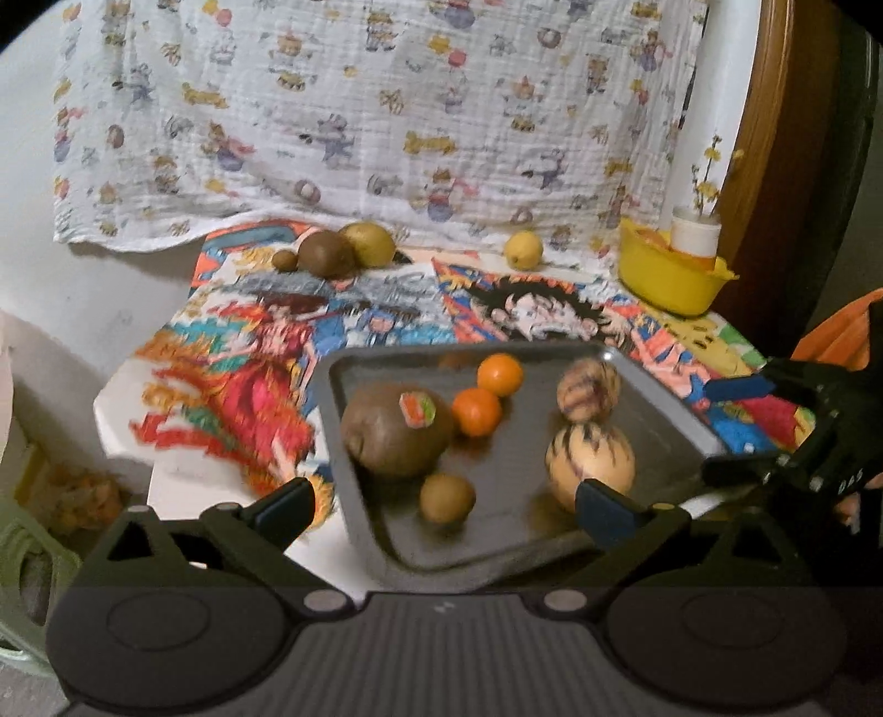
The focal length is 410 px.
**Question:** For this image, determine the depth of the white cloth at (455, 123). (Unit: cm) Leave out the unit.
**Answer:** 46

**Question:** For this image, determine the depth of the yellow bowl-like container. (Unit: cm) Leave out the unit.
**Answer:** 53

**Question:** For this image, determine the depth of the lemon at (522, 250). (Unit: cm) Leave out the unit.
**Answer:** 55

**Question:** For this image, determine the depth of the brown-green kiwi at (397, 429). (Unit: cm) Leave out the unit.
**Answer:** 21

